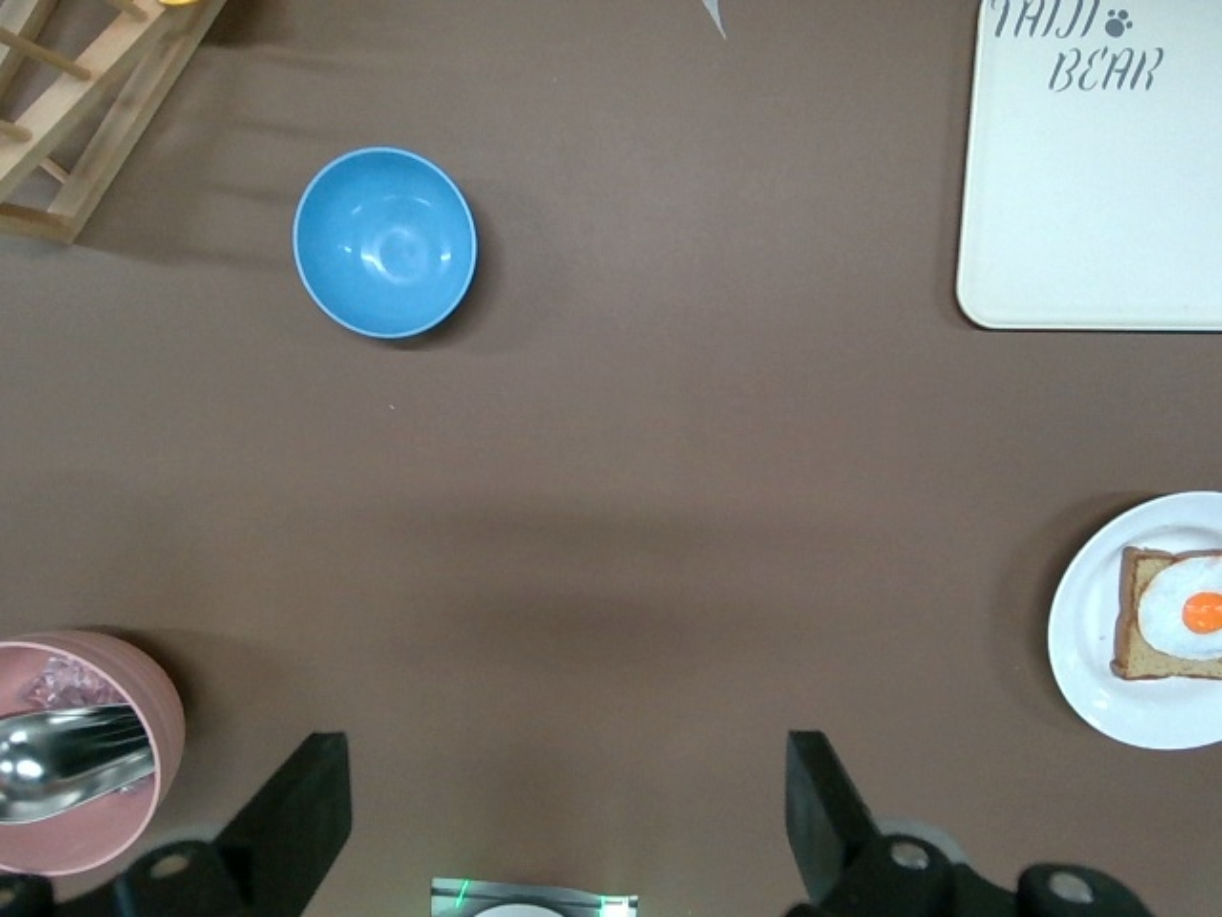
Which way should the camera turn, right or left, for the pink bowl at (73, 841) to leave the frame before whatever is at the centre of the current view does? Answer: Right.
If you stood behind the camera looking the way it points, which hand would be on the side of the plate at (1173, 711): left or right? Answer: Right.
